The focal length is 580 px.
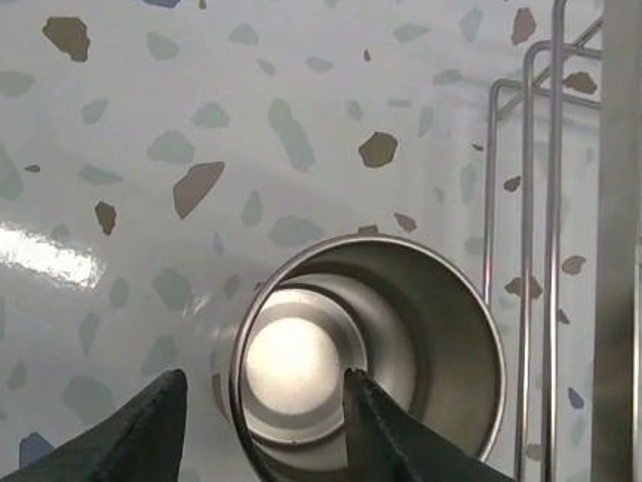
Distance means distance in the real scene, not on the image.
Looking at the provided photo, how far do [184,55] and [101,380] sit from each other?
5.13 inches

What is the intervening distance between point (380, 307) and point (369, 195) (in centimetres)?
5.8

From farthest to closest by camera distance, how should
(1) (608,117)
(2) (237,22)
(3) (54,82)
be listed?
1. (2) (237,22)
2. (3) (54,82)
3. (1) (608,117)

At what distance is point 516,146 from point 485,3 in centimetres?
6.9

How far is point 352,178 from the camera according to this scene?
0.811ft

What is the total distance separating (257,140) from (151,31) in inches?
2.31

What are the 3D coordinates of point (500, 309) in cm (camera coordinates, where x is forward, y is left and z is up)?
(25.9, -8.0, -3.1)

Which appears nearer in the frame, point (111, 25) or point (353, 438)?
point (353, 438)

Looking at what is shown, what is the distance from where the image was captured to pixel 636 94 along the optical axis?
6.03 inches

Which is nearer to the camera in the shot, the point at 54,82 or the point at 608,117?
the point at 608,117

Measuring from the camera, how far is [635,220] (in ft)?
0.48

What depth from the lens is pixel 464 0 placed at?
0.915ft

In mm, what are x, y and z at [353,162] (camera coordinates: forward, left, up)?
(249, -14, 33)

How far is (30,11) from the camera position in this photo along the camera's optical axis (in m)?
0.22

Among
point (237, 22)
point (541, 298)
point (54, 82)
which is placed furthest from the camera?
point (541, 298)

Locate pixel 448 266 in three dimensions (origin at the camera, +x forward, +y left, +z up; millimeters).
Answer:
(159, -35, -7)

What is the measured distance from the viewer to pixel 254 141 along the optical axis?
23.7 cm

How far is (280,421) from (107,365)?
0.07m

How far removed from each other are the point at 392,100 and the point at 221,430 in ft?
0.51

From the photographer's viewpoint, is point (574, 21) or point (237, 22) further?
point (574, 21)

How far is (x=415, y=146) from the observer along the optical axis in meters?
0.26

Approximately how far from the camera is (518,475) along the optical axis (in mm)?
242

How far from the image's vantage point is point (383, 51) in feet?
0.86
